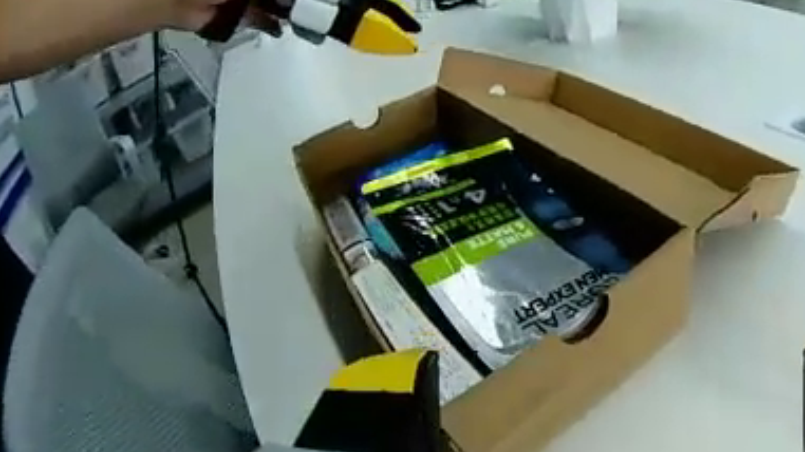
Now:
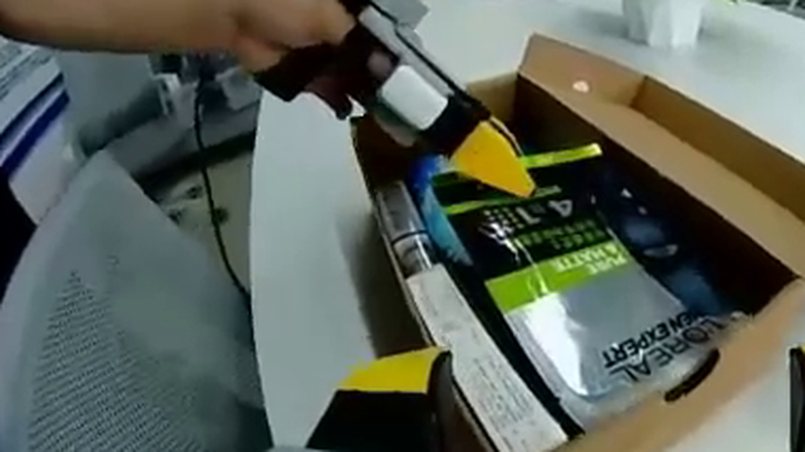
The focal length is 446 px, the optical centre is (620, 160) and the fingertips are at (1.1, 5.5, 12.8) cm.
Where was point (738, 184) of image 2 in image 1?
[646, 157]
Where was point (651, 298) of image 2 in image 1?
[557, 263]
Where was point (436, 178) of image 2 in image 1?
[367, 187]
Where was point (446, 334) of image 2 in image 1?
[386, 314]
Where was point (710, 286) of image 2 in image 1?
[616, 247]
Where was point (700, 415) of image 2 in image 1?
[626, 366]
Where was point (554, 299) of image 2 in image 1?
[470, 271]
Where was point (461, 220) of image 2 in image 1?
[389, 218]
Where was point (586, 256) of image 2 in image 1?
[497, 233]
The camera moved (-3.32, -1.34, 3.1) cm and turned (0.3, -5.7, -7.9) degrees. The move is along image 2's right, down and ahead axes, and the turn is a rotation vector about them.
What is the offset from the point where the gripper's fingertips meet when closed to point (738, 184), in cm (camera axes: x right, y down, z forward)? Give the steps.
Match in image 1: (646, 157)
Lens distortion: small
With the camera's turn undone = (646, 157) rotated by (-0.3, 5.7, 7.9) degrees = (691, 166)
Shift in x = 691 - 738 = -47 px
Pixels from centre = 691 - 620 = 71 px
Depth = (focal length × move right - pixels from centre × move ahead) / shift = (446 × (-3.32) - 71 × 3.1) / (-47) = (-1480.72 - 220.1) / (-47) = -1700.82 / (-47) = 36.2 cm
Right of the camera ≈ 9.8 cm
Down from the camera ≈ 2.0 cm
From the fingertips = (right, down, depth) - fingertips = (9.8, 2.0, 36.2) - (1.1, 5.5, 12.8) = (8.7, -3.5, 23.4) cm
Is that point where the fingertips would close? no
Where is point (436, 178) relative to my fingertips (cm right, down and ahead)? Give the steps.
Match in image 1: (367, 187)
Lens distortion: too large to triangulate
Depth ≈ 23.8 cm
Right of the camera ≈ -10.4 cm
Down from the camera ≈ 1.0 cm
From the fingertips = (right, down, depth) - fingertips = (-10.4, 1.0, 23.8) - (1.1, 5.5, 12.8) = (-11.5, -4.5, 11.0) cm
Is that point where the fingertips would close? no
